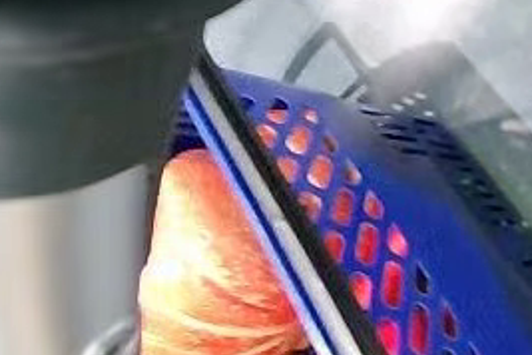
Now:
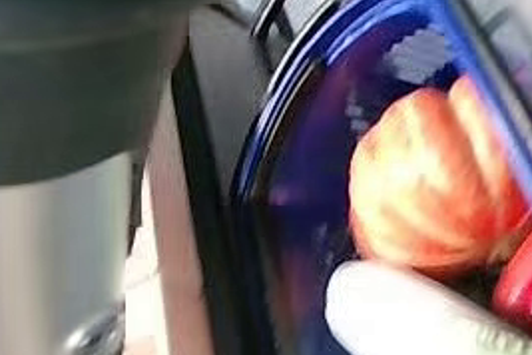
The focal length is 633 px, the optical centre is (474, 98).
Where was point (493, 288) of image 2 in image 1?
out of view
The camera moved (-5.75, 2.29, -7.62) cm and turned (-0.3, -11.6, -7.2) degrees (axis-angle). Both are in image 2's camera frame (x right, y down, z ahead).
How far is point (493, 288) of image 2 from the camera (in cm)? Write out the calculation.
In image 1: out of view, so can't triangulate
Depth by eye ≈ 54.2 cm
